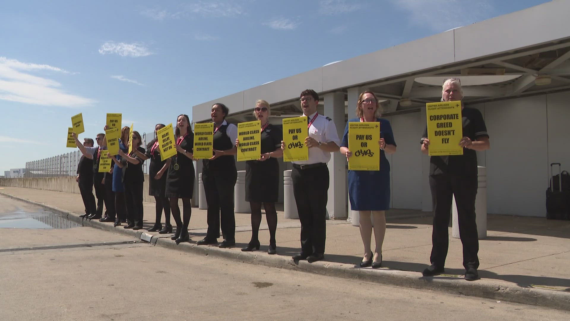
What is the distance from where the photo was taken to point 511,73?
9891 mm

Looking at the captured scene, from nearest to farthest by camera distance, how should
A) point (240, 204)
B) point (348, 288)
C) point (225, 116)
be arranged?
point (348, 288)
point (225, 116)
point (240, 204)

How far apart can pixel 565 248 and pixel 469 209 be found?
3054 millimetres

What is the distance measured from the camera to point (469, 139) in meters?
4.52

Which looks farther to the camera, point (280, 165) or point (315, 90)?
point (280, 165)

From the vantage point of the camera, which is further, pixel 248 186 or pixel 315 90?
pixel 315 90

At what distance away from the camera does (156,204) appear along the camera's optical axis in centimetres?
878

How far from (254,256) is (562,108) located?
29.1 ft

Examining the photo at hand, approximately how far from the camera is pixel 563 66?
961 centimetres

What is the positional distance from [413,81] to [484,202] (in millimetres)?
4014

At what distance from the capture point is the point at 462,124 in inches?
186

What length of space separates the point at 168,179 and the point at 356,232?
3585mm

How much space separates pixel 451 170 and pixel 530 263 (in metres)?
1.90

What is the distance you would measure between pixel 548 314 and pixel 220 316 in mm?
2741

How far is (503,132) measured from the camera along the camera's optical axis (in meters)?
12.3

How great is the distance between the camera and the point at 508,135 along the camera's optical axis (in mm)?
12148

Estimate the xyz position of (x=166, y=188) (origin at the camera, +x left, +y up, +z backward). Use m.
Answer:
(1.94, -0.46, -7.64)

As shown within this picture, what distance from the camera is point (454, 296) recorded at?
14.8ft

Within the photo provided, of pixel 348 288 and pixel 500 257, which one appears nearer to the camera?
pixel 348 288

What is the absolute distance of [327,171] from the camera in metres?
5.86

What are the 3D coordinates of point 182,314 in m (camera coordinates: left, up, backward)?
(0.87, -1.30, -3.96)

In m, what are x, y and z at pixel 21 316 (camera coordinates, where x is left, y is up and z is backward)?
(2.20, -1.30, -3.88)

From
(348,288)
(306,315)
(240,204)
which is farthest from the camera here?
(240,204)
